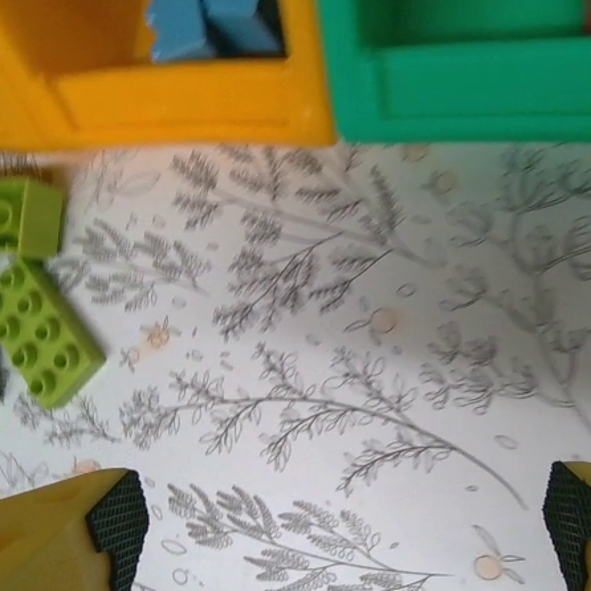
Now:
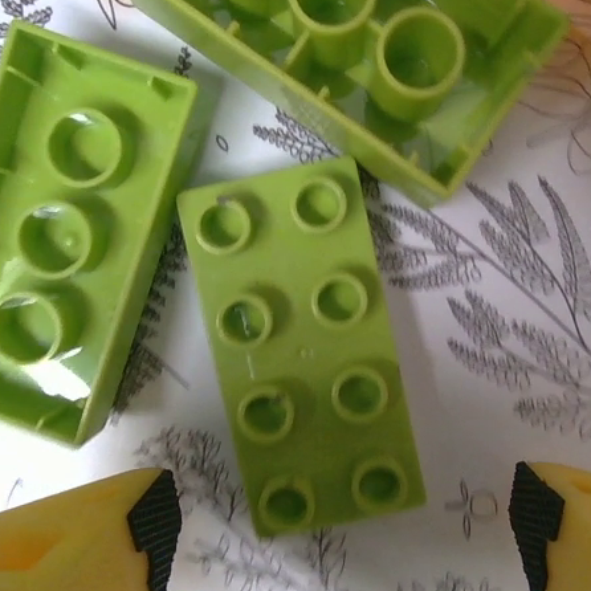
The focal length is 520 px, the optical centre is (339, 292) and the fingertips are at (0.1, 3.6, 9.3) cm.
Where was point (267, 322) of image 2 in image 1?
[8, 330]
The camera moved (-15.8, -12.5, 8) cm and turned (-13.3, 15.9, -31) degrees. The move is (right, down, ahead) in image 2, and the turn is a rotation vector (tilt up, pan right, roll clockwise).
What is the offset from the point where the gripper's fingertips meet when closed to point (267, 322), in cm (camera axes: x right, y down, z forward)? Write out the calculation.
Match in image 1: (8, 330)
Lens distortion: small
With the camera's turn undone = (8, 330) rotated by (13.3, -15.9, 31) degrees = (-192, -77)
Shift in x = -192 − 267 = -459 px
Pixels from centre = -192 − 339 = -531 px
Depth = (focal length × move right − pixels from centre × move ahead) / shift = (520 × (-15.8) − (-531) × 8) / (-459) = (-8216 − (-4248)) / (-459) = -3968 / (-459) = 8.6 cm
Right of the camera = (x − centre x) × depth / focal length = (267 − 339) × 8.6 / 520 = -1.2 cm
Down from the camera = (y − centre y) × depth / focal length = (322 − 292) × 8.6 / 520 = 0.5 cm
Offset = (right, down, depth) − fingertips = (-1.2, 0.5, 8.6) − (0.1, 3.6, 9.3) = (-1.3, -3.1, -0.7) cm
Between the fingers? no
